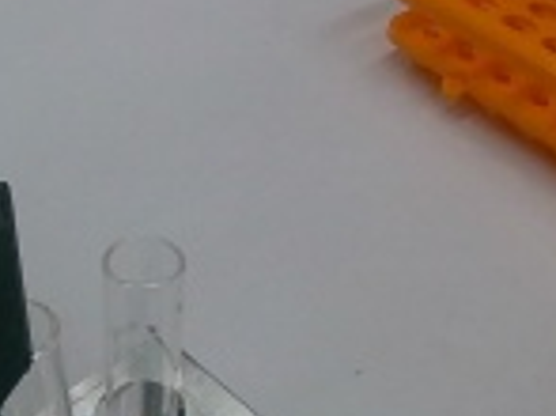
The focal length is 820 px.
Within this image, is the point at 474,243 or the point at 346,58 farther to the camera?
the point at 346,58

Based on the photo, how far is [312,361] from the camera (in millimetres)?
280

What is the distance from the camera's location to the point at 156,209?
0.323m

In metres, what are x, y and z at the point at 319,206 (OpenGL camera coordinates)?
(0.018, 0.001, -0.335)

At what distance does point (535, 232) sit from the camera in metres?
0.337

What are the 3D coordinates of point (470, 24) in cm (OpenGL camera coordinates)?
(8.8, 8.3, -36.5)

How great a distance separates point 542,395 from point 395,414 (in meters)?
0.054

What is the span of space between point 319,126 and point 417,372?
0.438 feet

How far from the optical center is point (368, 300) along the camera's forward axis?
0.302 metres

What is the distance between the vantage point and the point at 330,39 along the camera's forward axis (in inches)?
16.70

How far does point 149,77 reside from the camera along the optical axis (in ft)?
1.258

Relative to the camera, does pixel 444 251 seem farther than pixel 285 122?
No

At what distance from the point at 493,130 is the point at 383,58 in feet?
0.233

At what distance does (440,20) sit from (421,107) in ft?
0.139

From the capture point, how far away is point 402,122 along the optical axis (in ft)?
1.247

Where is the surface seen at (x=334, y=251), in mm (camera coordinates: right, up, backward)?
(23, -17, -318)

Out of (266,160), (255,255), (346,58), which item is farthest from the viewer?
(346,58)

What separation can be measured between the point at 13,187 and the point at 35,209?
1.6 cm

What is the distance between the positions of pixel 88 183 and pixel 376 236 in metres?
0.115

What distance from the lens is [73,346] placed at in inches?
10.82

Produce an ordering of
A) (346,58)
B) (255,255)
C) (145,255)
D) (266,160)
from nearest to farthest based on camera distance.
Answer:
1. (145,255)
2. (255,255)
3. (266,160)
4. (346,58)

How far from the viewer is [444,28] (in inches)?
14.77
